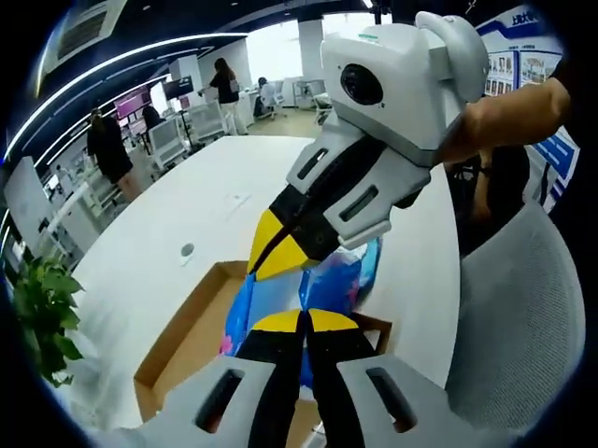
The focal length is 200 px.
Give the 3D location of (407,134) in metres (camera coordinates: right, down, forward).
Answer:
(0.046, -0.039, 0.074)

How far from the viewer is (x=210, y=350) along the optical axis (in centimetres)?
23.7

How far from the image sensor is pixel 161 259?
405 millimetres

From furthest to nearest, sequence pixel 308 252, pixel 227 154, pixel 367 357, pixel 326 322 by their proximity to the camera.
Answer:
1. pixel 227 154
2. pixel 308 252
3. pixel 326 322
4. pixel 367 357

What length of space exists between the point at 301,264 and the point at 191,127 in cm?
352.0

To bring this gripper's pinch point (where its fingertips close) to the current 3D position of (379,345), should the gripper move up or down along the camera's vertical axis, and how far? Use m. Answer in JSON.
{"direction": "down", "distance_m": 0.099}

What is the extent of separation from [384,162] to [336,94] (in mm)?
46

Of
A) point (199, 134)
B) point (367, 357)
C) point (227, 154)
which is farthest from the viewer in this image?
point (199, 134)

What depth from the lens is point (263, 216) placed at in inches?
5.18

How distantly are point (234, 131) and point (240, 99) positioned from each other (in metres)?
0.92

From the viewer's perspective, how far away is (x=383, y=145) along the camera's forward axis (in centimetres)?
10.9

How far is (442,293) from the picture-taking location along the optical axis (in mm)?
286

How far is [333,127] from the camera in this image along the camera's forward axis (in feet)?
0.40

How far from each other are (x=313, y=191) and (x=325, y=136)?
0.04 m

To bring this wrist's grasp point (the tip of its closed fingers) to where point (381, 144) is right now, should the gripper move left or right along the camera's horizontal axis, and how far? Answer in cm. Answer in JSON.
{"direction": "right", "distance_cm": 5.0}

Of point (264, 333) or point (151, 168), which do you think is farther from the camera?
point (151, 168)

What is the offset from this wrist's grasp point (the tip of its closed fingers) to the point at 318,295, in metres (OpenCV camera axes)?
(0.011, -0.001, 0.002)

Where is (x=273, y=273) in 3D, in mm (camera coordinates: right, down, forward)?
(-21, 32, 120)

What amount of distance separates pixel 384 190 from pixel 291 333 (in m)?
0.09

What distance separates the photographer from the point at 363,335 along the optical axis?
0.240ft

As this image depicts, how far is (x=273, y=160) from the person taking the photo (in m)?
0.71

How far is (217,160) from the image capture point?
79.4 centimetres

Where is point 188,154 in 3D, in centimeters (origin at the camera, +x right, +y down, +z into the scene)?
(-159.0, -91.6, 221.5)

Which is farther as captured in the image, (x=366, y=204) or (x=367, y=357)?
(x=366, y=204)

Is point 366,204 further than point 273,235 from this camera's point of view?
No

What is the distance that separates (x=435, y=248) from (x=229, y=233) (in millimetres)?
477

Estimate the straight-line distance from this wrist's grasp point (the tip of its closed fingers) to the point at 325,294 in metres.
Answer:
0.02
